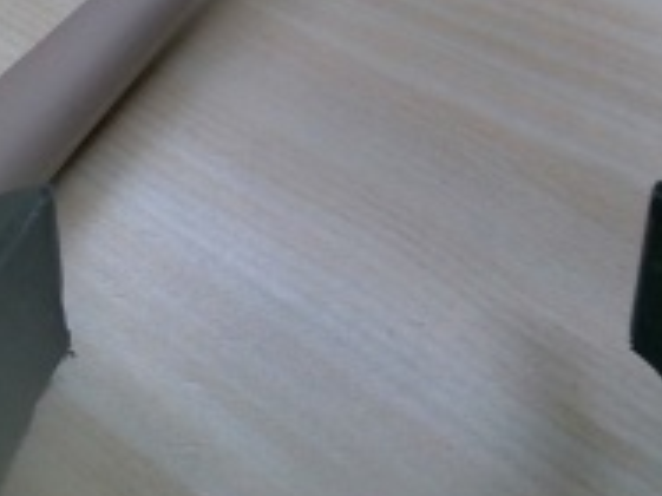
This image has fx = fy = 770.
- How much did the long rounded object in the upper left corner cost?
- I can't tell its price from the photo.
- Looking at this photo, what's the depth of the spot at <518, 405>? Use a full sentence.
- The spot at <518, 405> has a depth from the camera of 123 millimeters.
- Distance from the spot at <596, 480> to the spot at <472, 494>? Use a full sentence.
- From the spot at <472, 494> to the spot at <596, 480> it is 18 millimeters.
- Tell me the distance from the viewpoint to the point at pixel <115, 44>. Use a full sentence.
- The distance between the lens and the point at pixel <115, 44> is 136 millimeters.
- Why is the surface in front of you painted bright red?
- It isn't red; it's pale beige with wood grain.
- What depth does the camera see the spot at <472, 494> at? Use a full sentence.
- The z-distance from the camera to the spot at <472, 494> is 118 millimeters.
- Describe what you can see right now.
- I see a pale, wood-grained surface, slightly blurry, filling most of the view. A smooth greyish-brown, rounded long object runs diagonally across the upper left corner. My dark gripper fingers show at the left and right edges, with nothing held between them.
